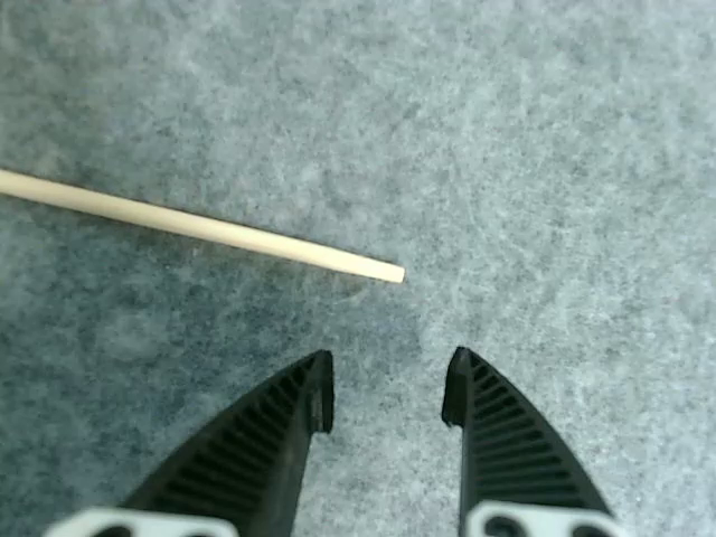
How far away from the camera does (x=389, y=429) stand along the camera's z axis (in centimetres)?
13.6

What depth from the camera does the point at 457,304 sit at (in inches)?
5.67

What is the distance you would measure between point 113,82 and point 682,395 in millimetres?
185

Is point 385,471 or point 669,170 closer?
point 385,471

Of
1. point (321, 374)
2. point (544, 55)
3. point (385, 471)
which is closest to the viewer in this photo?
point (321, 374)

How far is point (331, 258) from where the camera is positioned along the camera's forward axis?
0.439ft

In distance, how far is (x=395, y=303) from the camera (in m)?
0.141

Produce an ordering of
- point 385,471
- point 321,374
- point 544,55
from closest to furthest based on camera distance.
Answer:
point 321,374
point 385,471
point 544,55

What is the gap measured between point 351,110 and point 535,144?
2.22 inches

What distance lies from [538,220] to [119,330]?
119 mm

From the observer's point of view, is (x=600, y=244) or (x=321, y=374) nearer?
(x=321, y=374)

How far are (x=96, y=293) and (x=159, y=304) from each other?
0.015 meters

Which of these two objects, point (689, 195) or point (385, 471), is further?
point (689, 195)

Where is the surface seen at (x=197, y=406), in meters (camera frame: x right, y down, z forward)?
(-0.044, 0.035, 0.129)

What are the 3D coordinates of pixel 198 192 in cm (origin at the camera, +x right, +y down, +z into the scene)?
(-4.6, -2.0, 13.5)

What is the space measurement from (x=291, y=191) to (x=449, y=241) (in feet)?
0.154

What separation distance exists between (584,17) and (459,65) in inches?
1.88

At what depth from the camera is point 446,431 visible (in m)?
0.139

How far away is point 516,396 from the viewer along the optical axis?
0.104 meters

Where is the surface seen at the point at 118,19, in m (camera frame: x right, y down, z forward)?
(-0.070, -0.068, 0.139)

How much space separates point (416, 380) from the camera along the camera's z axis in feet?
0.458

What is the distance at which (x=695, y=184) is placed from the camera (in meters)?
0.159

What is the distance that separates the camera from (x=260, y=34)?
143 mm
